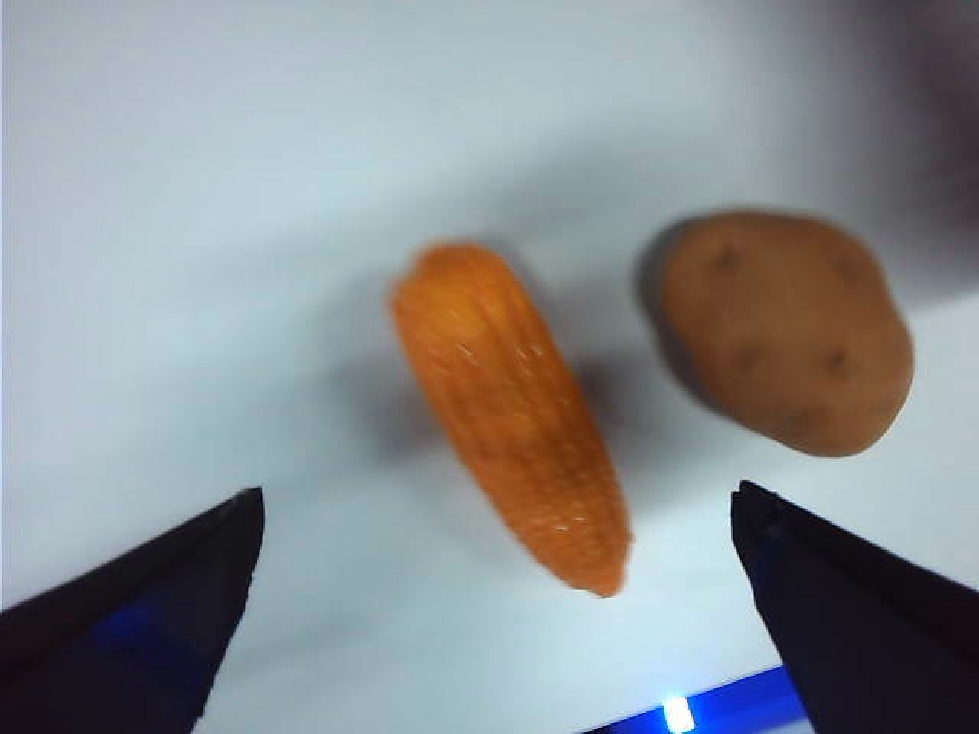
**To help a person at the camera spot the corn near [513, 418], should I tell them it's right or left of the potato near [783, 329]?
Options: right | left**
left

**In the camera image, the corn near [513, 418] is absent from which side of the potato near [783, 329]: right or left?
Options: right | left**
right

